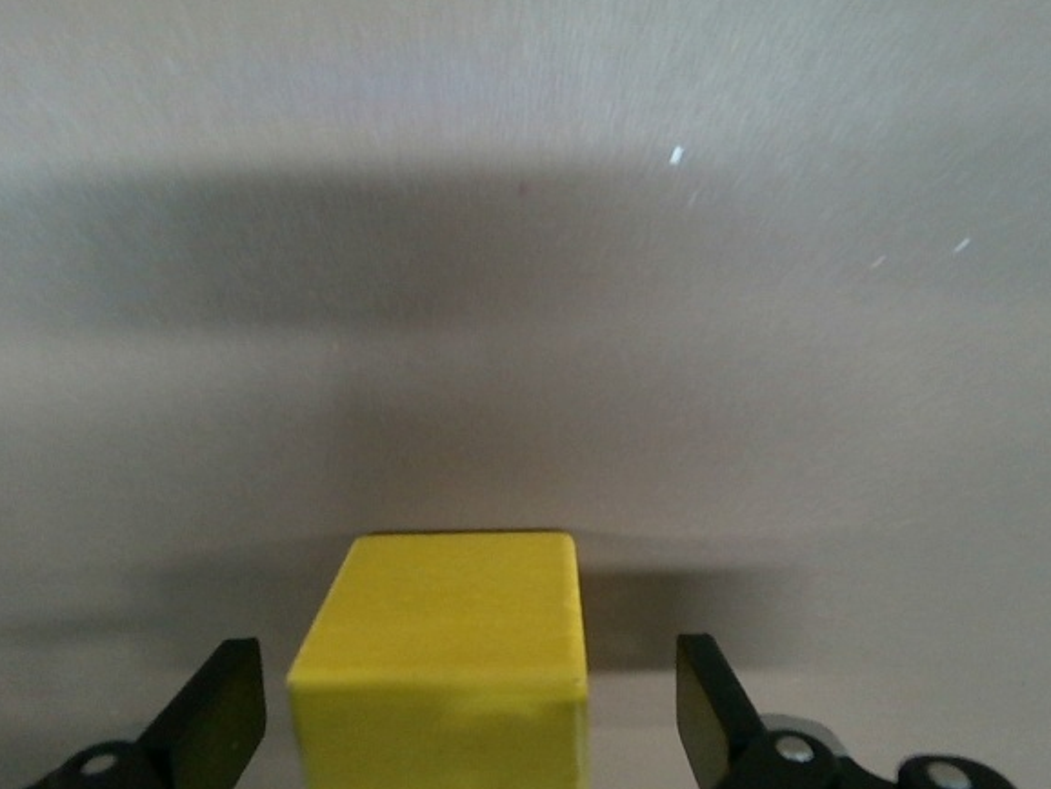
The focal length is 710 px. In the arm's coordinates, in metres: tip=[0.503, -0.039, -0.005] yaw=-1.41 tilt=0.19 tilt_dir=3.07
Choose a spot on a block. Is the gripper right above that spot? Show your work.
Block: pixel (437, 684)
Spot straight below the gripper: (470, 653)
Offset right in the picture ~ -0.001 m
Offset up in the picture ~ 0.025 m, after correcting for the viewing angle (in raw pixels, the point is below the landing spot)
Picture right, in the arm's axes = (cos(yaw), sin(yaw)) = (cos(-1.41), sin(-1.41)) = (0.160, -0.987)
Picture up, in the arm's axes = (-sin(yaw), cos(yaw)) = (0.987, 0.160)
Move = offset right * picture right + offset up * picture up = -0.001 * (0.160, -0.987) + 0.025 * (0.987, 0.160) = (0.025, 0.005) m
New position = tip + move = (0.503, -0.039) + (0.025, 0.005) = (0.528, -0.034) m
Length of the move = sqrt(0.025**2 + 0.005**2) = 0.025 m
Lined up (within 0.02 m)? 0.025 >= 0.02, so no
